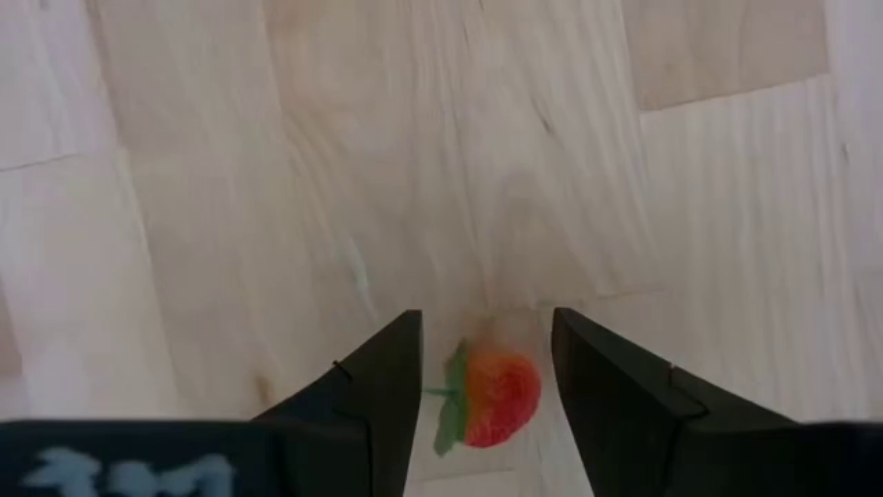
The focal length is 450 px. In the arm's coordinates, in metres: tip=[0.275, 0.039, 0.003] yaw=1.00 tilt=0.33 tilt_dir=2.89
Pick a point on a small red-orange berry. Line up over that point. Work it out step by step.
Small red-orange berry: at (498, 394)
Going straight down, the gripper lands at: (486, 315)
Offset right in the picture ≈ 0.003 m
Offset up in the picture ≈ -0.018 m
Picture right, in the arm's axes = (cos(yaw), sin(yaw)) = (cos(1.00), sin(1.00)) = (0.540, 0.841)
Picture up, in the arm's axes = (-sin(yaw), cos(yaw)) = (-0.841, 0.540)
Move = offset right × picture right + offset up × picture up = 0.003 × (0.540, 0.841) + (-0.018) × (-0.841, 0.540) = (0.017, -0.007) m
Goal = tip + move = (0.275, 0.039) + (0.017, -0.007) = (0.292, 0.032) m
Distance to move = √(0.017² + (-0.007)²) = 0.018 m
Lined up already (within 0.02 m)? 0.018 < 0.02, so yes
